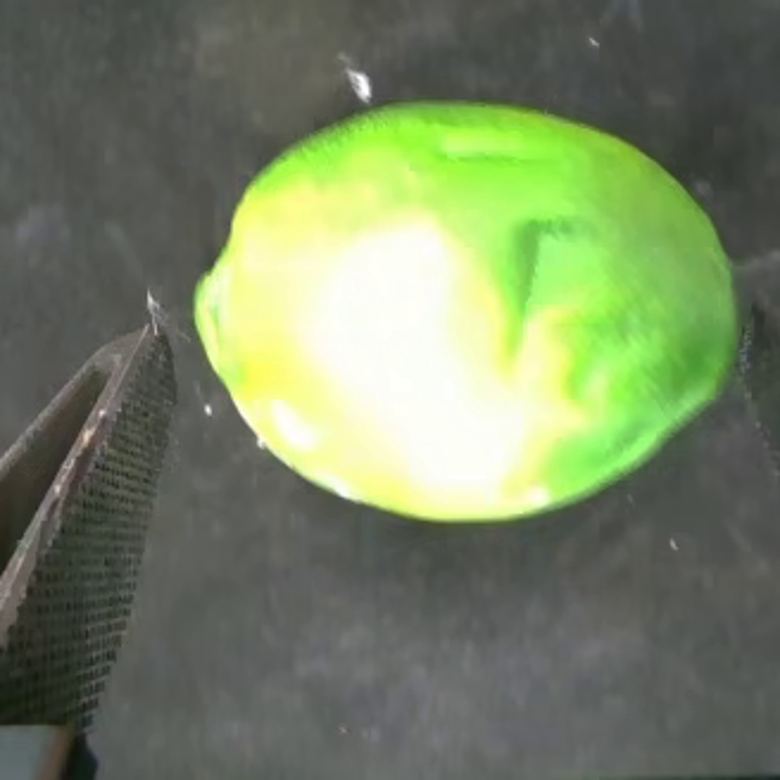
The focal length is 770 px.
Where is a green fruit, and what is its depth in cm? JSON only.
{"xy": [469, 300], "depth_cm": 9.4}
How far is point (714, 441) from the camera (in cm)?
16.8
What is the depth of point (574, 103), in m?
0.138
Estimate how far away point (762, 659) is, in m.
0.193
